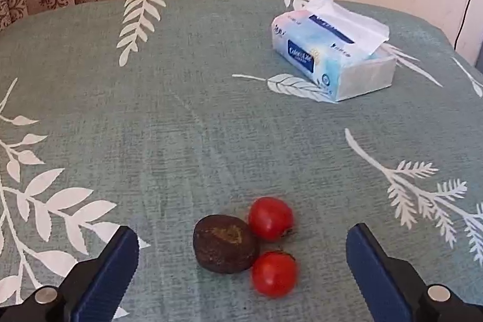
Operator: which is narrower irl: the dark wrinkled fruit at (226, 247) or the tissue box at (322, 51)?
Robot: dark wrinkled fruit
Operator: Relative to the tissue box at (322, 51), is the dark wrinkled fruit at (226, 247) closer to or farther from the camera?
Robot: closer
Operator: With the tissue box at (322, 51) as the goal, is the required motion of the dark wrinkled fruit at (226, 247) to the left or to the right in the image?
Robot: right
